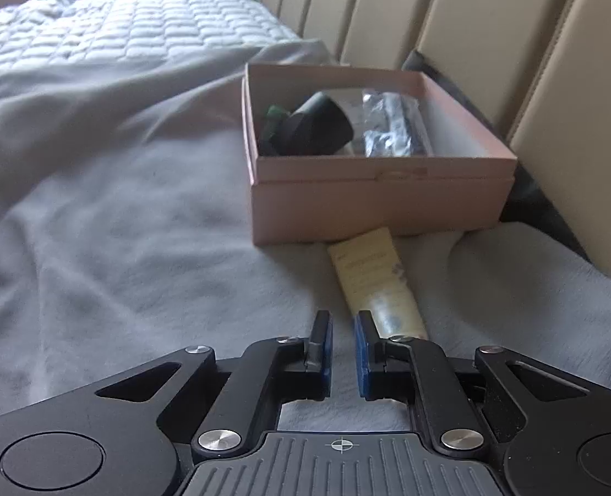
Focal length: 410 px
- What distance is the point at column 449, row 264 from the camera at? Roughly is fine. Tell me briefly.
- The point at column 449, row 264 is at a depth of 29 cm.
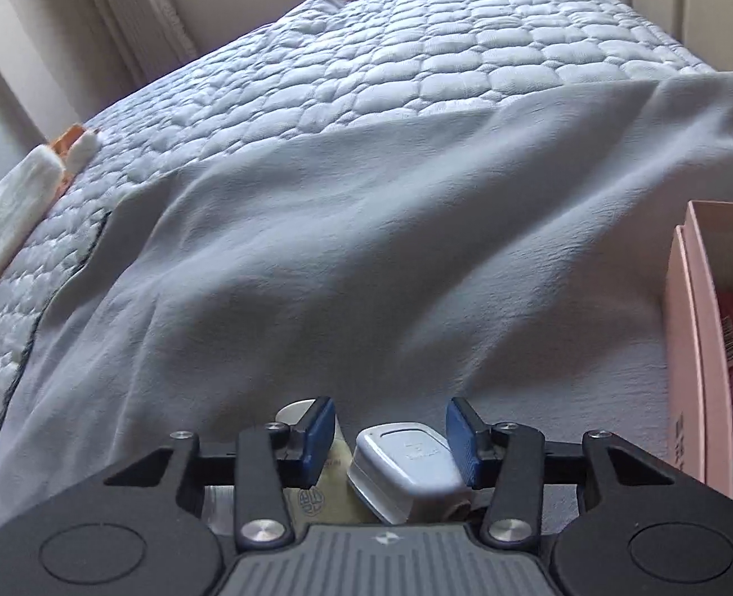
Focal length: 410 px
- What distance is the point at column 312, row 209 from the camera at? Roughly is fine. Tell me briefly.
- The point at column 312, row 209 is at a depth of 26 cm.
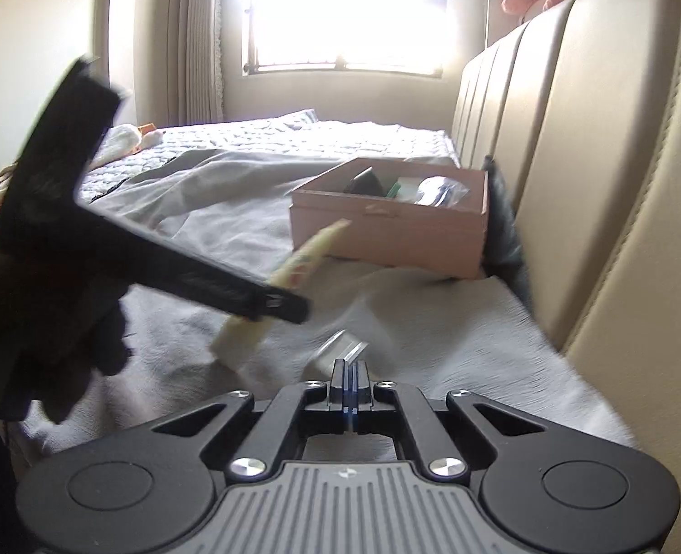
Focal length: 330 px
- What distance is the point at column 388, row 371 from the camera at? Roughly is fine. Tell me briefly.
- The point at column 388, row 371 is at a depth of 22 cm.
